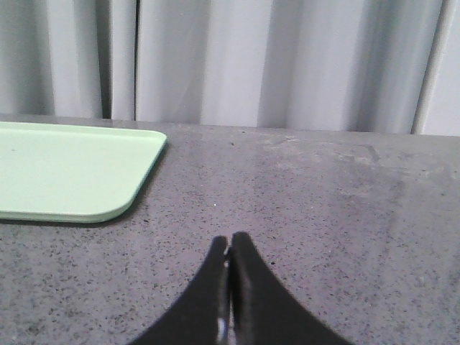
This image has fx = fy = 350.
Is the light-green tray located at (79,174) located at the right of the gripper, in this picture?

No

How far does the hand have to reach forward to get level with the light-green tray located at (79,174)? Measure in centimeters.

28.5

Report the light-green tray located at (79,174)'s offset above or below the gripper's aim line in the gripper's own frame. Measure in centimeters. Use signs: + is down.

8.6

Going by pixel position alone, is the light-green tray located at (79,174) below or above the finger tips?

Above

